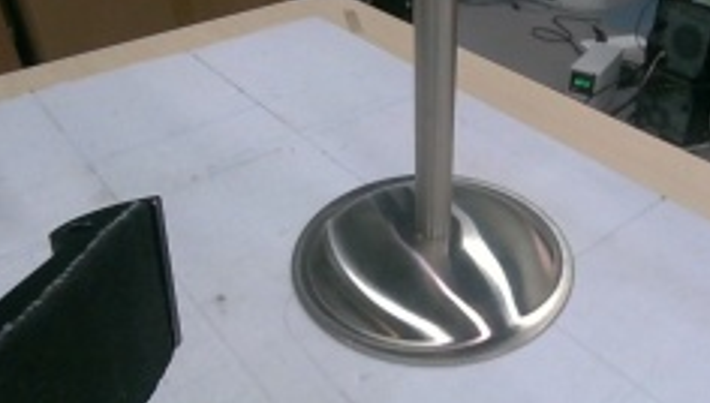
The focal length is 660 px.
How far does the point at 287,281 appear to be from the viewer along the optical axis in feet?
1.124

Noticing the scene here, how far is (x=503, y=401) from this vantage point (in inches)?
10.74

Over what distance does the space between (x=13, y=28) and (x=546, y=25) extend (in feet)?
5.436

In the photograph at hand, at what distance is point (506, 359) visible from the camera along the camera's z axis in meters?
0.290

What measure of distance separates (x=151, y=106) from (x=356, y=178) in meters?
0.188

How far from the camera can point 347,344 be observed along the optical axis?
11.97 inches

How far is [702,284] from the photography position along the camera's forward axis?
1.049ft

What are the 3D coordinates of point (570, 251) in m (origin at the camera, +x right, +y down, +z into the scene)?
(0.115, 0.027, 0.341)

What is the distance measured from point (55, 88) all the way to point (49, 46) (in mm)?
1414

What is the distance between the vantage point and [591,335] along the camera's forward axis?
11.74 inches

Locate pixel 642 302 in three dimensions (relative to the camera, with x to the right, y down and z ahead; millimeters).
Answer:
(143, 50, 312)

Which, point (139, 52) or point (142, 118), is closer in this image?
point (142, 118)

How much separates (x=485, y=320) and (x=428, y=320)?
27mm

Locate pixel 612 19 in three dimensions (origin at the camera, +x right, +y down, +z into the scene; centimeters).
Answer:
(93.8, -66.2, 229.2)

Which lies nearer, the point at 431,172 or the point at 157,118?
the point at 431,172

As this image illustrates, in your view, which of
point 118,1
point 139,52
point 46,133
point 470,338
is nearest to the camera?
point 470,338

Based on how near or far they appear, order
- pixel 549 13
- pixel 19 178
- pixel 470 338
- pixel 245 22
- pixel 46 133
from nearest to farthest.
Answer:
1. pixel 470 338
2. pixel 19 178
3. pixel 46 133
4. pixel 245 22
5. pixel 549 13

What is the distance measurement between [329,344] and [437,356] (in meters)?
0.051

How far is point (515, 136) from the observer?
446 mm

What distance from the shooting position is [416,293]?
1.048 feet

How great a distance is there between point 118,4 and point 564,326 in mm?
1811

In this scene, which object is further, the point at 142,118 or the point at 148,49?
the point at 148,49

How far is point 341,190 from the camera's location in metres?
0.404
